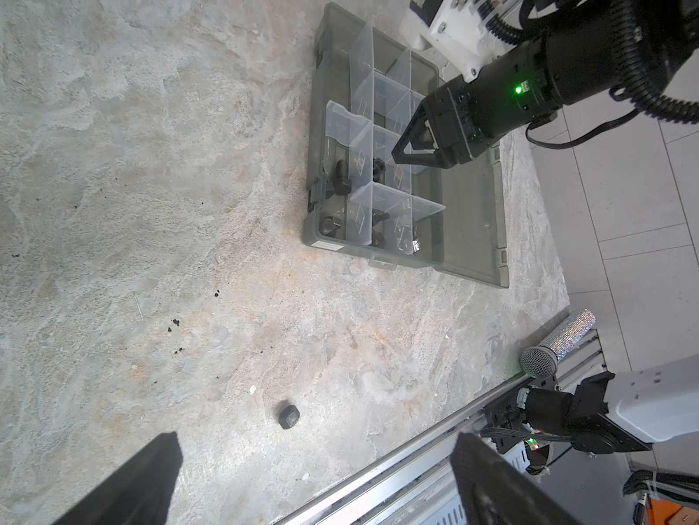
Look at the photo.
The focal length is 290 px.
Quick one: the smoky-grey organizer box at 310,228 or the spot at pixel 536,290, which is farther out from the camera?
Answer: the spot at pixel 536,290
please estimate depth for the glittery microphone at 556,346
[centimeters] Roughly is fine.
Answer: 55 cm
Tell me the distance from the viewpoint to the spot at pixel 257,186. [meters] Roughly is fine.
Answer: 0.34 m
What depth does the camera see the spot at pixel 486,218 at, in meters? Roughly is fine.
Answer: 0.57 m
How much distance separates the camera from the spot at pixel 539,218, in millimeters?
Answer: 676 mm
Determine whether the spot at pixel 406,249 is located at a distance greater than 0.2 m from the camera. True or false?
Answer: true
